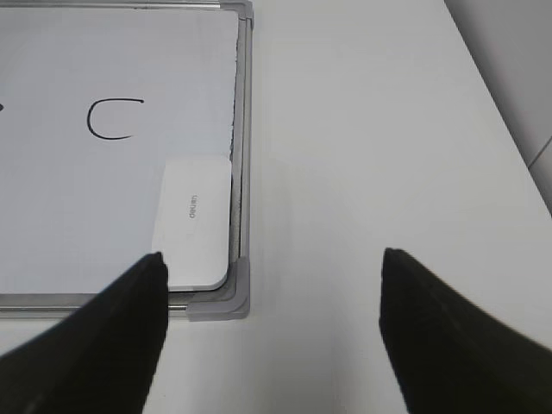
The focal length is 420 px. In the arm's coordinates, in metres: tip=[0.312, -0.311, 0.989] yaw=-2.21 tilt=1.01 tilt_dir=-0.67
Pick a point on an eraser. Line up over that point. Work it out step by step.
Eraser: pixel (194, 220)
Where the gripper would land: (253, 397)
Offset right in the picture ≈ -0.052 m
Offset up in the picture ≈ 0.130 m
Picture right, in the arm's axes = (cos(yaw), sin(yaw)) = (cos(-2.21), sin(-2.21)) = (-0.597, -0.803)
Picture up, in the arm's axes = (-sin(yaw), cos(yaw)) = (0.803, -0.597)
Move = offset right * picture right + offset up * picture up = -0.052 * (-0.597, -0.803) + 0.130 * (0.803, -0.597) = (0.135, -0.036) m
Target = tip + move = (0.312, -0.311) + (0.135, -0.036) = (0.447, -0.347) m
Distance to move = sqrt(0.135^2 + (-0.036)^2) = 0.140 m
Lined up already (within 0.02 m)? 0.140 >= 0.02, so no
